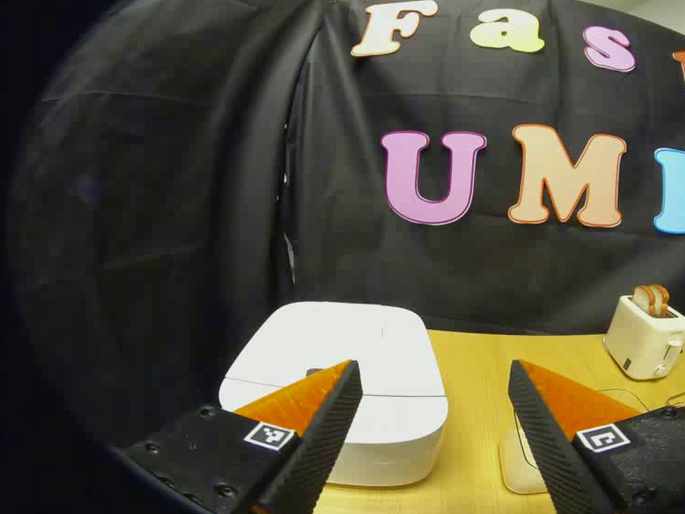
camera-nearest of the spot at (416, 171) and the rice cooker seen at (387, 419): the rice cooker seen at (387, 419)
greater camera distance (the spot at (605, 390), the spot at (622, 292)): the spot at (622, 292)
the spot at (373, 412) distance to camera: 22.9 centimeters
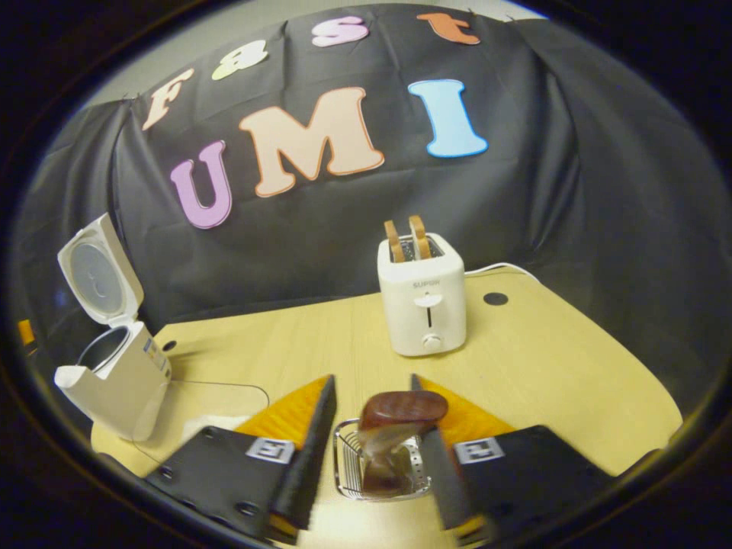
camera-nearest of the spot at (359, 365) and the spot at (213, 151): the spot at (359, 365)
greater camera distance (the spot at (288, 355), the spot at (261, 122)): the spot at (261, 122)
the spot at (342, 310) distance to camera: 53.9 centimeters
